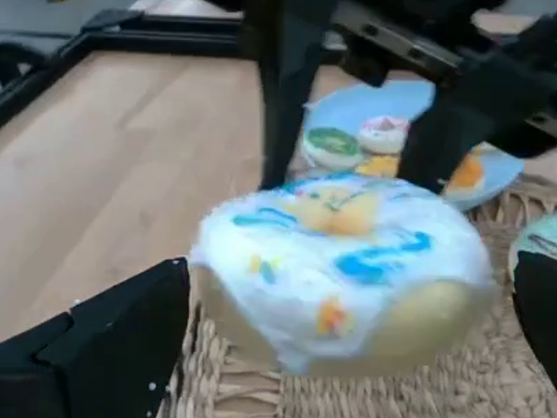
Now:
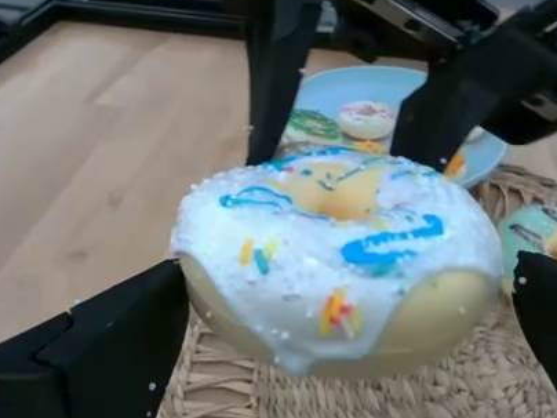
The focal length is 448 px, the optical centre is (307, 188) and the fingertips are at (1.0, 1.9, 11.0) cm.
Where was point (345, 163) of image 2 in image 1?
[349, 187]
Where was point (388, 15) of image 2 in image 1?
[390, 46]
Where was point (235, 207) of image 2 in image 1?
[246, 226]
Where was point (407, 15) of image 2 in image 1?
[408, 46]
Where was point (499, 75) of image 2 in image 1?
[494, 99]
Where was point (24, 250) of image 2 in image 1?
[65, 267]
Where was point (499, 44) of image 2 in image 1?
[492, 71]
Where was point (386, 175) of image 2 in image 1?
[384, 198]
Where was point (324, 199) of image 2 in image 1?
[329, 218]
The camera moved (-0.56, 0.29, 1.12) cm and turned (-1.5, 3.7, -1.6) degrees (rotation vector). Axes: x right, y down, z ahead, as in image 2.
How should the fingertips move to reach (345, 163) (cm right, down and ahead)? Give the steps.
Same point in image 1: (349, 187)
Lens distortion: small
Without the rotation = (349, 187) rotated by (1.5, -3.7, 1.6) degrees = (320, 176)
Disparity in x = 320 − 345 = -25 px
Pixels from centre = 320 − 307 = 13 px
Depth = (focal length × move right − pixels from centre × move ahead) ÷ disparity = (448 × (-0.56) − 13 × 1.12) ÷ (-25) = (-250.88 − 14.56) ÷ (-25) = -265.44 ÷ (-25) = 10.6 cm
Right of the camera = (x − centre x) × depth ÷ focal length = (345 − 307) × 10.6 ÷ 448 = 0.9 cm
Down from the camera = (y − centre y) × depth ÷ focal length = (163 − 188) × 10.6 ÷ 448 = -0.6 cm
From the fingertips = (right, down, depth) − fingertips = (0.9, -0.6, 10.6) − (1.0, 1.9, 11.0) = (-0.1, -2.5, -0.4) cm
Would closing now pinch that exact spot? no
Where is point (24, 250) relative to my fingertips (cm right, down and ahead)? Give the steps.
Same point in image 1: (65, 267)
Lens distortion: small
Without the rotation = (65, 267) rotated by (1.5, -3.7, 1.6) degrees = (25, 250)
Disparity in x = 25 − 24 = 1 px, too small to triangulate
Estimated depth ≈ 28.0 cm
Right of the camera ≈ -17.9 cm
Down from the camera ≈ 3.9 cm
From the fingertips = (right, down, depth) − fingertips = (-17.9, 3.9, 28.0) − (1.0, 1.9, 11.0) = (-18.9, 2.0, 17.0) cm
Would closing now pinch that exact spot? no
